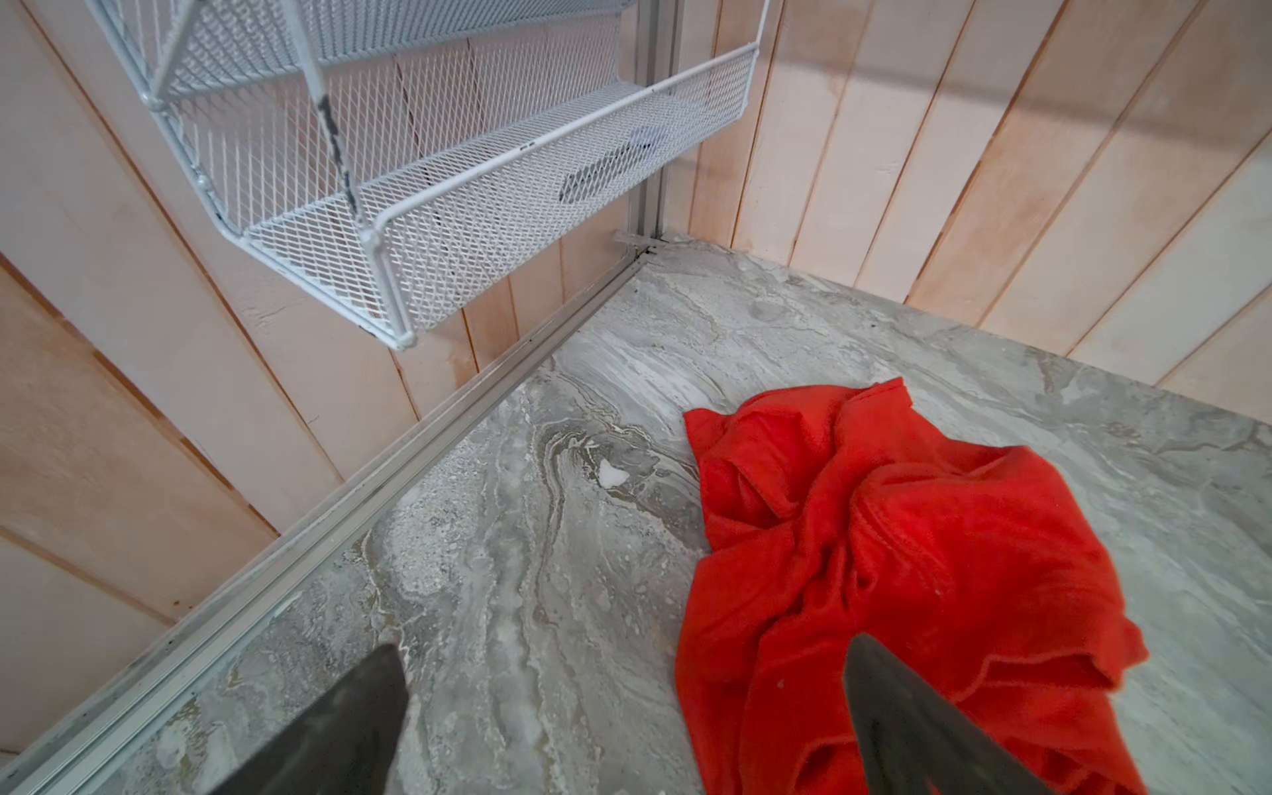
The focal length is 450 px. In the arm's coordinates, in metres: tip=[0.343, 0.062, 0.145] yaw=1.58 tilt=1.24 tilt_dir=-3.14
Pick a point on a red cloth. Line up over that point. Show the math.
Red cloth: at (911, 536)
Going straight down, the gripper lands at: (613, 771)
Offset right in the image ≈ 0.114 m
Offset up in the image ≈ 0.057 m
Image right, in the arm's axes = (cos(yaw), sin(yaw)) = (cos(1.58), sin(1.58)) = (-0.009, 1.000)
Image up, in the arm's axes = (-sin(yaw), cos(yaw)) = (-1.000, -0.009)
Move = offset right * image right + offset up * image up = 0.114 * (-0.009, 1.000) + 0.057 * (-1.000, -0.009) = (-0.058, 0.113) m
Target = tip + move = (0.343, 0.062) + (-0.058, 0.113) = (0.285, 0.175) m
Distance to move = sqrt((-0.058)^2 + 0.113^2) = 0.127 m
Lined up before moving (within 0.02 m)? 0.127 >= 0.02, so no
